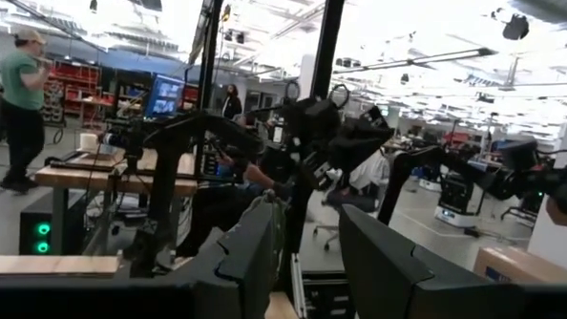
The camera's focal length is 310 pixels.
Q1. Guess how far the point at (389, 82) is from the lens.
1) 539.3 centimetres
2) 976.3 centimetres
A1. 1

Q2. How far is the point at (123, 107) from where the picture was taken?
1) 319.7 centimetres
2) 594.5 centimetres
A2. 1

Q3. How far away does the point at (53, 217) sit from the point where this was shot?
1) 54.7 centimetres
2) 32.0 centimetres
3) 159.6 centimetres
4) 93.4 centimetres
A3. 3

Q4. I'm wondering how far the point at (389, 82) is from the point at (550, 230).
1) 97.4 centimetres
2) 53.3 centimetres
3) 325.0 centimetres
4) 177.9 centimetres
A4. 3

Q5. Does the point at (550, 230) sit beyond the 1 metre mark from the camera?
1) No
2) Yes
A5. 2

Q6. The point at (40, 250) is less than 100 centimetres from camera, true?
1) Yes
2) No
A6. 2

